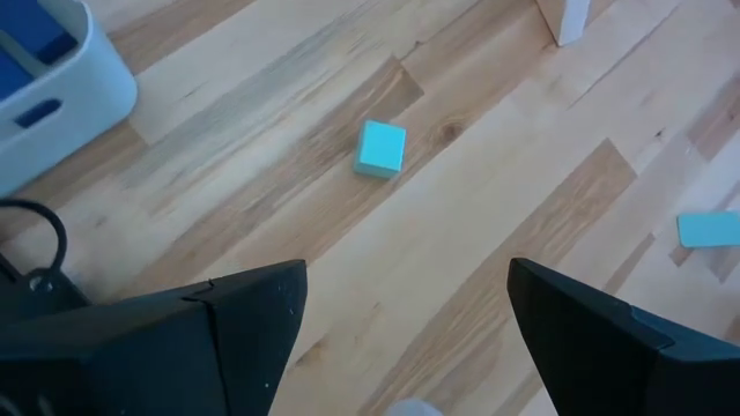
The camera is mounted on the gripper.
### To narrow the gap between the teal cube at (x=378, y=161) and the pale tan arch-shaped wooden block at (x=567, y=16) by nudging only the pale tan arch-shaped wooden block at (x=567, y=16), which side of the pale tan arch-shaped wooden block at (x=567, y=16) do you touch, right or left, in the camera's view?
right

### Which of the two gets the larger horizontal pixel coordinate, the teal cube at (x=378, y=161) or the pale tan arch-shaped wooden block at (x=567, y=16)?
the pale tan arch-shaped wooden block

